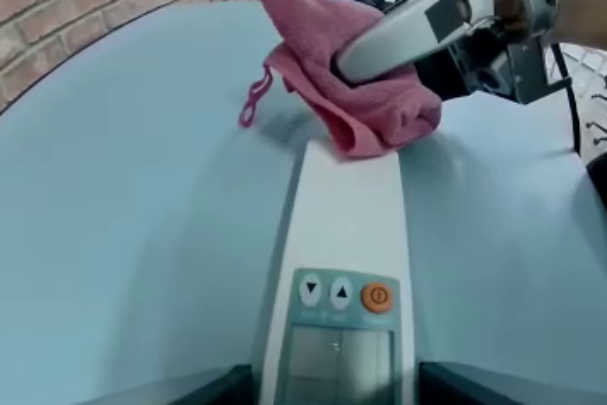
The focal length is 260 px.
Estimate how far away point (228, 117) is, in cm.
17.7
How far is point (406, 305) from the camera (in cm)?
10.1
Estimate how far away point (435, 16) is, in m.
0.106
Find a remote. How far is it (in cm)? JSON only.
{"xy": [344, 257], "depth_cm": 10.7}
